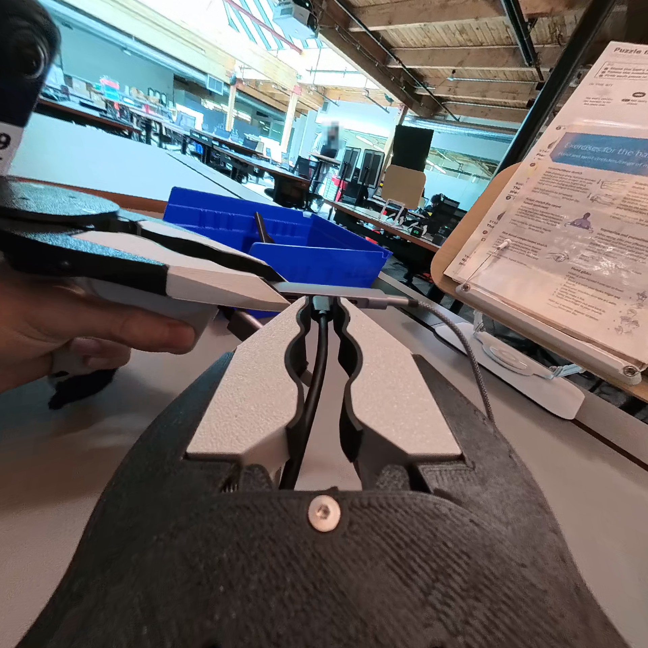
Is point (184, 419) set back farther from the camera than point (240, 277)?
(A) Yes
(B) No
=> B
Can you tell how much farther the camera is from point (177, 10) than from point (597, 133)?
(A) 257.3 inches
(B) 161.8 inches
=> B
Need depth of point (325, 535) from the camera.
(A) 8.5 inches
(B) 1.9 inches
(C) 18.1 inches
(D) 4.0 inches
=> B
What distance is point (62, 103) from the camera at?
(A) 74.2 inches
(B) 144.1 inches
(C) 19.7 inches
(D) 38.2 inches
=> A
